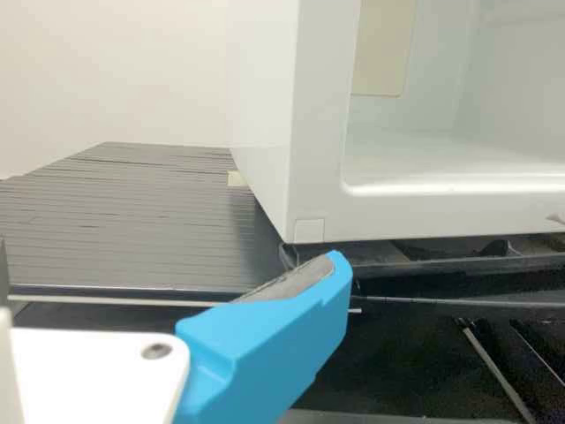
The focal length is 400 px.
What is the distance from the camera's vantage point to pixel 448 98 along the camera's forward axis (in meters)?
0.532

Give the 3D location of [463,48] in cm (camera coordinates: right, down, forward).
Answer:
(22.9, -20.7, 50.7)

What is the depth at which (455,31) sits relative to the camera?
1.627ft

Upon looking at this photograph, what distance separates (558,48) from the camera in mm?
390

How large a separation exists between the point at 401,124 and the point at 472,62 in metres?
0.113

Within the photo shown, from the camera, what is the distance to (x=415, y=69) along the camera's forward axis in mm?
513

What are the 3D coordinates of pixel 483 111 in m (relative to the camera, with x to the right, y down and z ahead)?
(0.251, -0.124, 0.499)

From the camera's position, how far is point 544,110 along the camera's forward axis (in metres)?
0.412

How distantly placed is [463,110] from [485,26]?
102 mm

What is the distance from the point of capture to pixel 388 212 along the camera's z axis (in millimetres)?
255

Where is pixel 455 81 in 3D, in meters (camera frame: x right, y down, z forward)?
(0.228, -0.170, 0.525)

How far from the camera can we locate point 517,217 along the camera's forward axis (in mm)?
272

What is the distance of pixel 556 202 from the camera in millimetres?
274

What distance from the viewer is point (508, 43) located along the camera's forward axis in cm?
45.3
